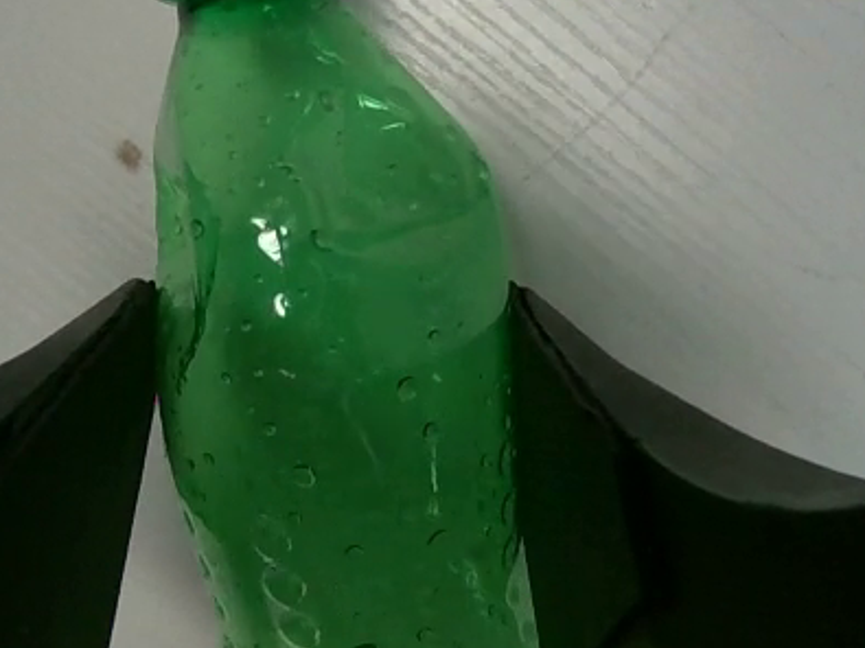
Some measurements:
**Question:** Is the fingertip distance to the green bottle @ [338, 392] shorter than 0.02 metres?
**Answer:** No.

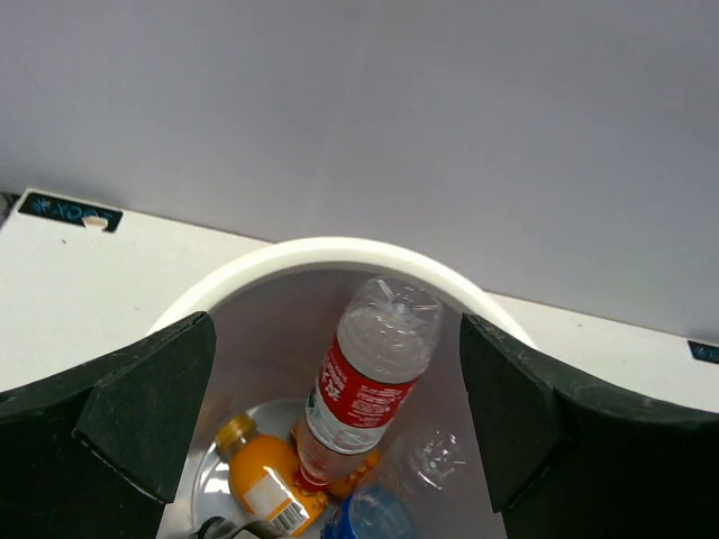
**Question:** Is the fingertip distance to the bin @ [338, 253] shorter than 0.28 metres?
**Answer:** Yes.

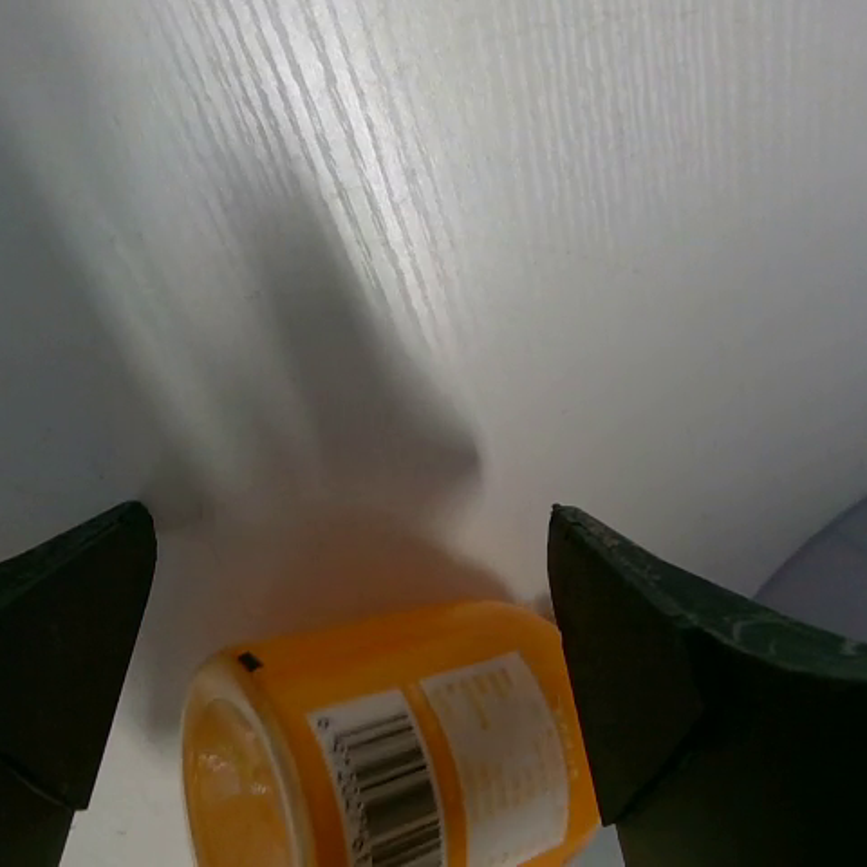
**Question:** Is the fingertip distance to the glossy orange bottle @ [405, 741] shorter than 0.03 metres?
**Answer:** No.

